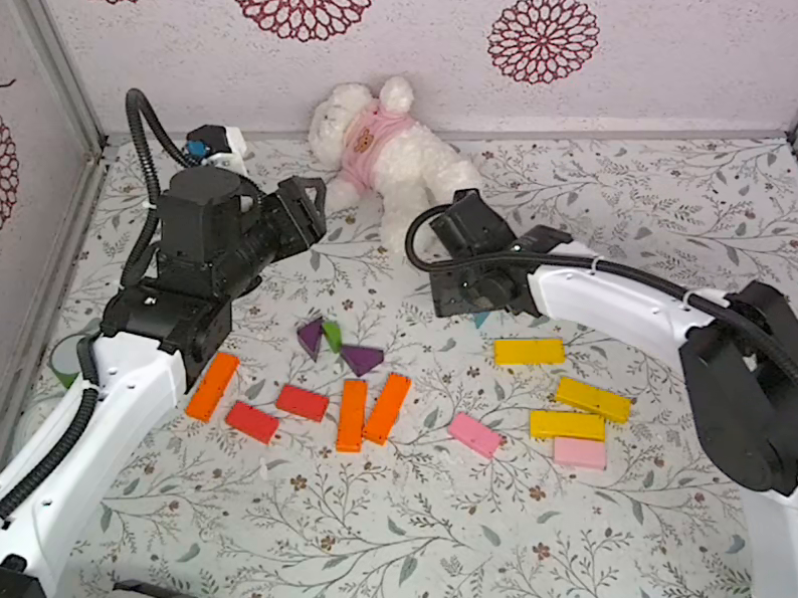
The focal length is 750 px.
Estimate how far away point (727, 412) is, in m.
0.531
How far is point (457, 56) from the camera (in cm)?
116.9
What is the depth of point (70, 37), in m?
1.121
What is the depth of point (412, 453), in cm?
90.0
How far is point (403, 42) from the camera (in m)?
1.140
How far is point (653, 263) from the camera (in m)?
1.081
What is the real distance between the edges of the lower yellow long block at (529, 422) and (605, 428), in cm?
9.3
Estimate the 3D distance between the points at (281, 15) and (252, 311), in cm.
43.6
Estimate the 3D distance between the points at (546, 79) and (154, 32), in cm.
61.1
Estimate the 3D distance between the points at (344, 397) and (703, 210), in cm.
61.6
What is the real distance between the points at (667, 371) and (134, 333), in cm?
69.2
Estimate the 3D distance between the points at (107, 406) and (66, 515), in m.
0.073
